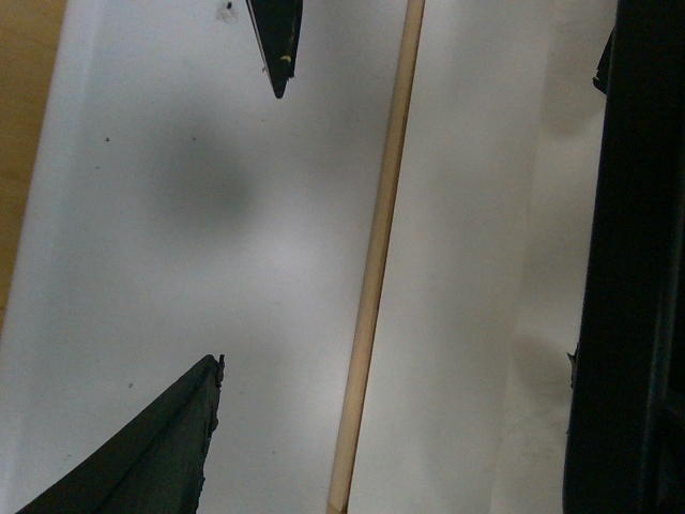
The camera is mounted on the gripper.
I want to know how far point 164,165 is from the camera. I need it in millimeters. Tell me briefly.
The camera is separated from point 164,165 by 189 millimeters.
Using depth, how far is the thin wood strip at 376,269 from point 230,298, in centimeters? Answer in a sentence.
The vector from the thin wood strip at 376,269 to point 230,298 has a length of 9.2 centimeters.
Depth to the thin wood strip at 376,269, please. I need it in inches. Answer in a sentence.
The depth of the thin wood strip at 376,269 is 10.2 inches.
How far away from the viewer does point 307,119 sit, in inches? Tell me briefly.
In camera coordinates, point 307,119 has a depth of 9.0 inches.
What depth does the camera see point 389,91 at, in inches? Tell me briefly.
The z-distance from the camera to point 389,91 is 10.3 inches.
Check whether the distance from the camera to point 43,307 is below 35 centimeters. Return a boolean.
true
